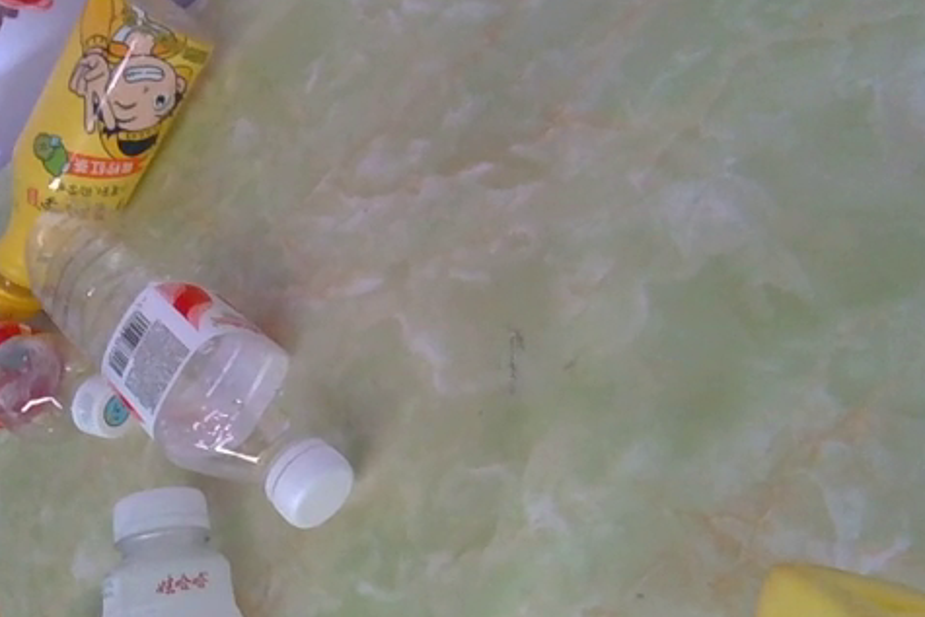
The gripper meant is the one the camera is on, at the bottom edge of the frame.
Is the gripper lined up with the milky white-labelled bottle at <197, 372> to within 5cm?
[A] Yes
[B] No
[B]
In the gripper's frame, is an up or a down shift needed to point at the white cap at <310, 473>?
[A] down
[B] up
[A]
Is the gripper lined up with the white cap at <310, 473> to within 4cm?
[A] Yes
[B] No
[B]
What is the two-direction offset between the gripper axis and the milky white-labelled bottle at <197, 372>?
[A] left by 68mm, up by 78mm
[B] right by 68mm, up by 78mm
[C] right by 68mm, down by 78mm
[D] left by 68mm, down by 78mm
[D]
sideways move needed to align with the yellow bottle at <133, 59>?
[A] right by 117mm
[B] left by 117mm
[B]
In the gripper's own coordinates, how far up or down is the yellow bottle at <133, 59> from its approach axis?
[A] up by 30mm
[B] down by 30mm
[A]
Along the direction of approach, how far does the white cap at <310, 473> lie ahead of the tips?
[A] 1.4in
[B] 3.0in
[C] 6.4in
[C]
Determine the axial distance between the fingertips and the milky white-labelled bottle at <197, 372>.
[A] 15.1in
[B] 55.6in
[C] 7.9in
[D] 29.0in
[C]
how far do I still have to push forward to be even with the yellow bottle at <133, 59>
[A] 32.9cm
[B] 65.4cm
[A]
